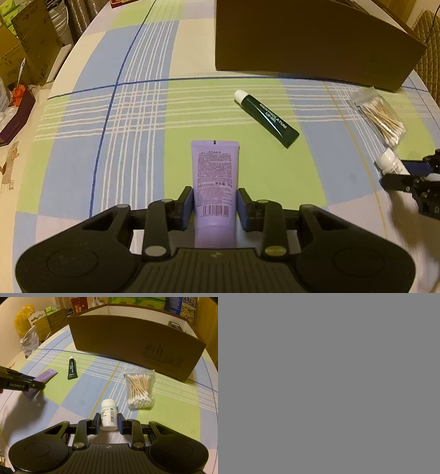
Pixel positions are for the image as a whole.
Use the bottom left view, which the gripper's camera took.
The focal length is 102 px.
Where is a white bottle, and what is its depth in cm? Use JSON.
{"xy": [109, 416], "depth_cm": 13.0}
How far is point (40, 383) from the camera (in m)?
0.21
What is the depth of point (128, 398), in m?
0.18
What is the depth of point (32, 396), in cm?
21.2
